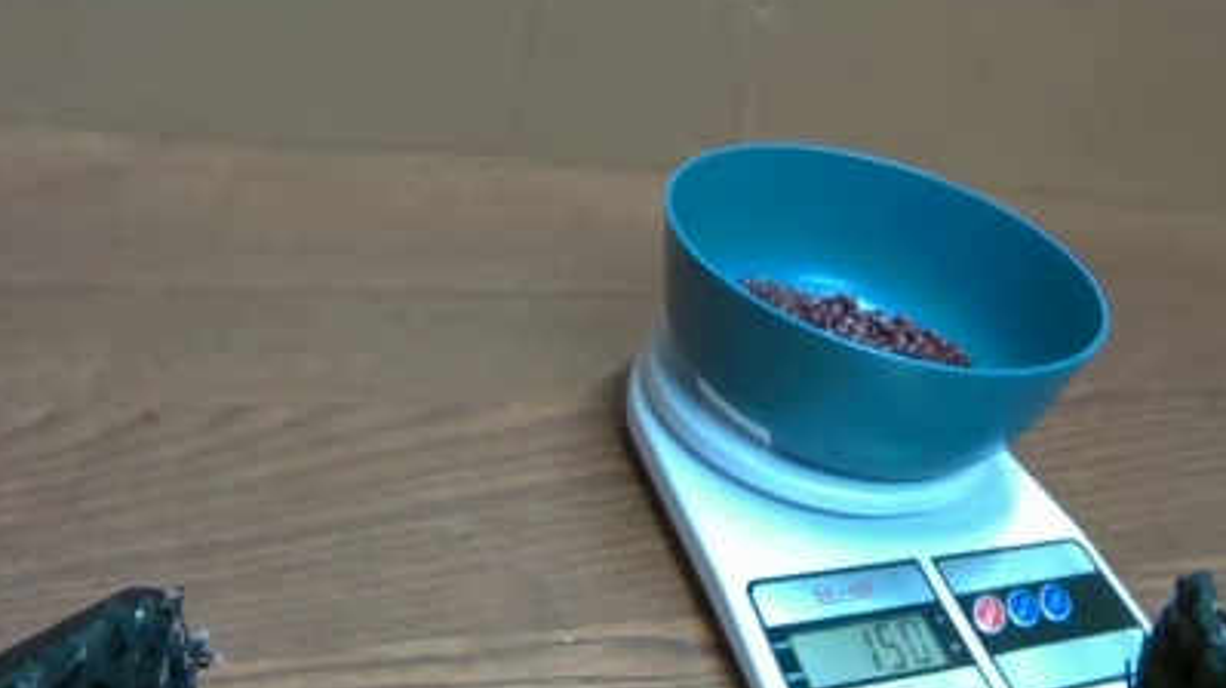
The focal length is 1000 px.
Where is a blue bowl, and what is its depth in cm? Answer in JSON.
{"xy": [861, 403], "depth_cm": 31.5}
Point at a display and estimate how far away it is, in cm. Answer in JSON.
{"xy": [889, 643], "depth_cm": 31.8}
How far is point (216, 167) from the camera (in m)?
0.540
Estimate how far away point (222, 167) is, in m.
0.541
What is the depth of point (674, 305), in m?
0.359
